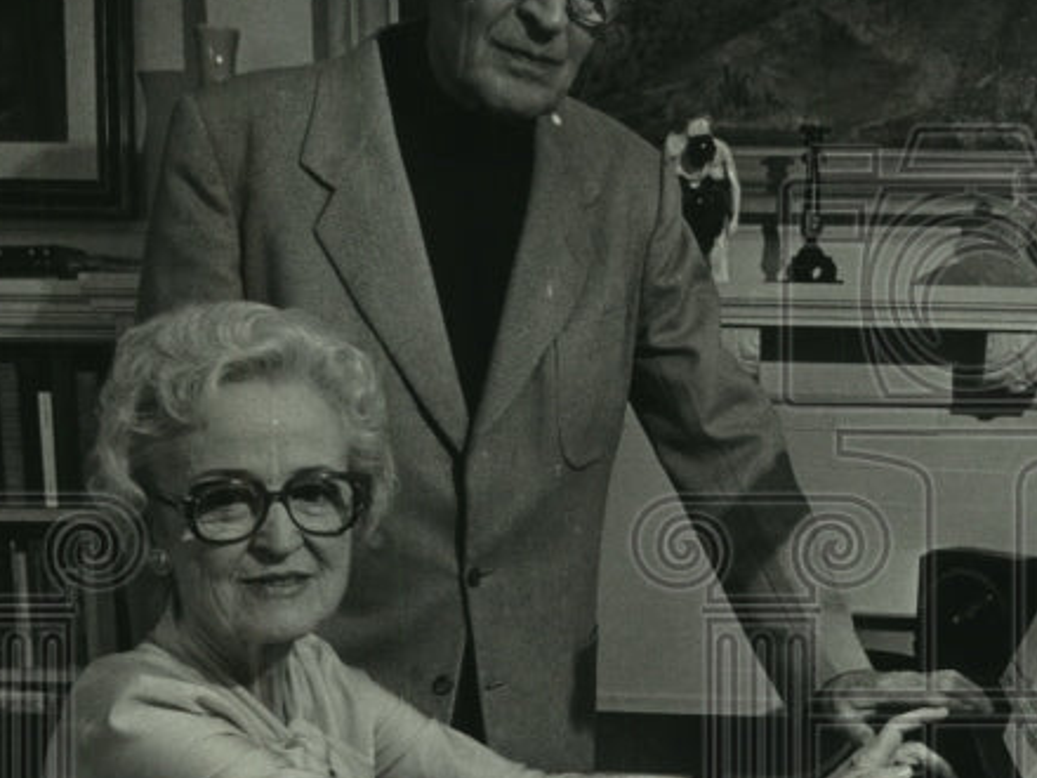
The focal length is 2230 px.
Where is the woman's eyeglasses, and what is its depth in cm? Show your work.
Position in the image: (258, 500)
Edges: (163, 508), (371, 496)
Span in the image = sqrt((371 - 163)^2 + (508 - 496)^2) = 208 px
True span: about 15.4 cm
Depth = focal length * true span / span in the image = 2230 * 15.4 / 208 = 165.1 cm
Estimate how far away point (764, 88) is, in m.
1.826
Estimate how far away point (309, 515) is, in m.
1.662
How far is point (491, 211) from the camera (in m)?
1.751
